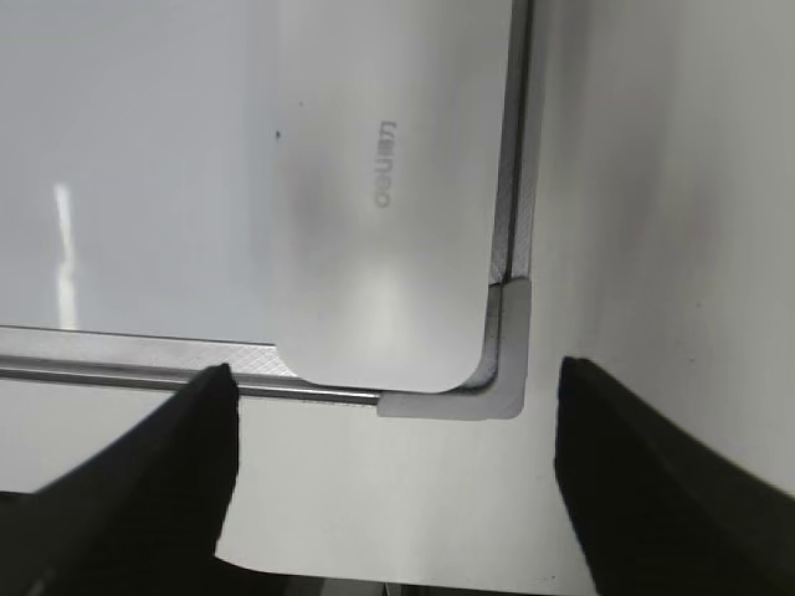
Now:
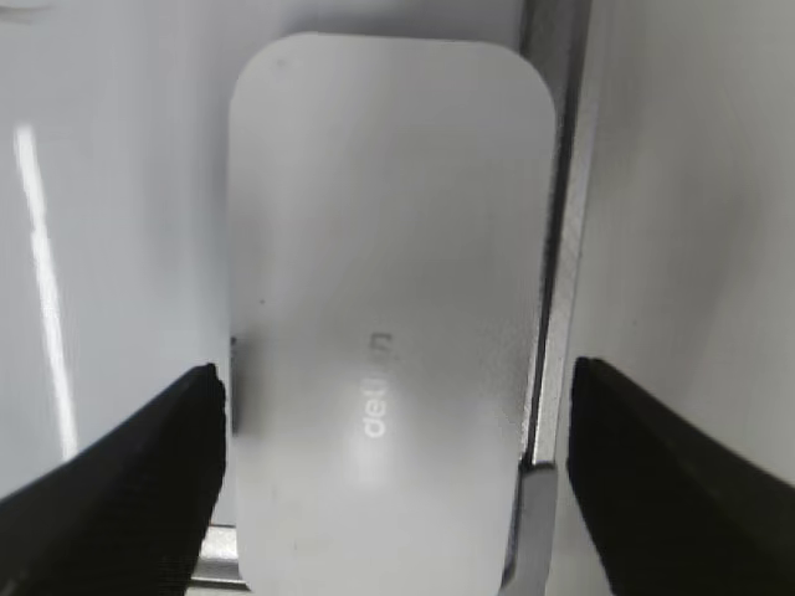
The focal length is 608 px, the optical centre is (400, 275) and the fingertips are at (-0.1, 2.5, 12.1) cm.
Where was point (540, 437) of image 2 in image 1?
[517, 253]
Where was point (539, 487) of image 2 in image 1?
[516, 293]
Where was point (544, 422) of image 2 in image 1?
[520, 240]
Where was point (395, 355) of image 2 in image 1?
[398, 140]
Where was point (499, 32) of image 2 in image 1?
out of view
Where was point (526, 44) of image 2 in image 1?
out of view
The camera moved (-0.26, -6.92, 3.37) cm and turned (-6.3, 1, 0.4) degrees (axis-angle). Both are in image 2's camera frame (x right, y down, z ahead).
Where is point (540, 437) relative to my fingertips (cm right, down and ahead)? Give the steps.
Same point in image 1: (517, 253)
Lens distortion: small
Without the rotation = (517, 253) rotated by (6.3, -1, -0.4) degrees = (507, 185)
Parallax in y = 185 - 437 = -252 px
Pixels from centre = 185 - 275 = -90 px
Depth = (focal length × move down - pixels from centre × move ahead) / parallax = (608 × (-6.92) - (-90) × 3.37) / (-252) = (-4207.36 - (-303.3)) / (-252) = -3904.06 / (-252) = 15.5 cm
Right of the camera = (x - centre x) × depth / focal length = (540 - 400) × 15.5 / 608 = 3.6 cm
Down from the camera = (y - centre y) × depth / focal length = (437 - 275) × 15.5 / 608 = 4.1 cm
Offset = (right, down, depth) - fingertips = (3.6, 4.1, 15.5) - (-0.1, 2.5, 12.1) = (3.7, 1.6, 3.4) cm
Between the fingers? no
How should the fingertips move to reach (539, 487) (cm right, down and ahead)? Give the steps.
Same point in image 1: (516, 293)
Lens distortion: small
Without the rotation = (516, 293) rotated by (6.3, -1, -0.4) degrees = (505, 225)
Parallax in y = 225 - 487 = -262 px
Pixels from centre = 225 - 275 = -50 px
Depth = (focal length × move down - pixels from centre × move ahead) / parallax = (608 × (-6.92) - (-50) × 3.37) / (-262) = (-4207.36 - (-168.5)) / (-262) = -4038.86 / (-262) = 15.4 cm
Right of the camera = (x - centre x) × depth / focal length = (539 - 400) × 15.4 / 608 = 3.5 cm
Down from the camera = (y - centre y) × depth / focal length = (487 - 275) × 15.4 / 608 = 5.4 cm
Offset = (right, down, depth) - fingertips = (3.5, 5.4, 15.4) - (-0.1, 2.5, 12.1) = (3.6, 2.9, 3.3) cm
Between the fingers? no
